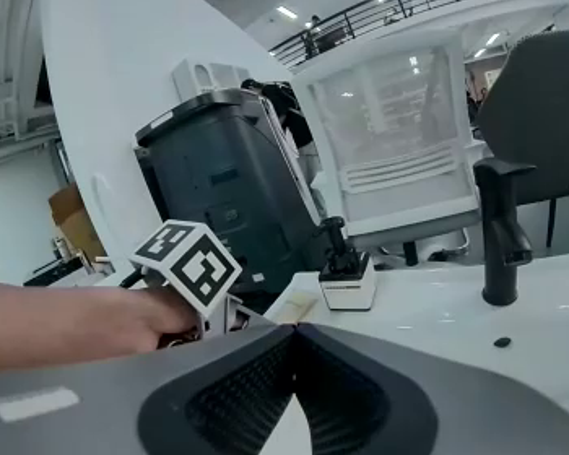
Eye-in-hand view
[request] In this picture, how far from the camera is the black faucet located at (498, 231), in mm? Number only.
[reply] 192
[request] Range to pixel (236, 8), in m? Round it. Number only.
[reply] 4.31
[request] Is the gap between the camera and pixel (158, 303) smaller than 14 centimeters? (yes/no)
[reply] no
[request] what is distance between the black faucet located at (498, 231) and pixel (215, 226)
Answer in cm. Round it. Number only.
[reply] 94
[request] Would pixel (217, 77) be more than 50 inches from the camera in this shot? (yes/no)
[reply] yes
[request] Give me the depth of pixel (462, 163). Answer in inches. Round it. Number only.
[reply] 22
